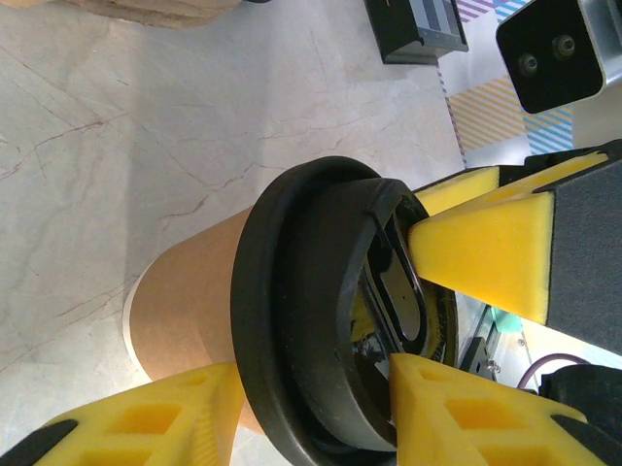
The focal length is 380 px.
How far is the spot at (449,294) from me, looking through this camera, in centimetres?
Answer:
12.8 cm
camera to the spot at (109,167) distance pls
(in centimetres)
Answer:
15.2 cm
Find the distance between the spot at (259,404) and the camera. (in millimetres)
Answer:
84 mm
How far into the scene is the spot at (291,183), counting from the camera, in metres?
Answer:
0.098 m
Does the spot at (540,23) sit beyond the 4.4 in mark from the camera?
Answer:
yes
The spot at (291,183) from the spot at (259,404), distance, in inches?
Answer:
2.1 in
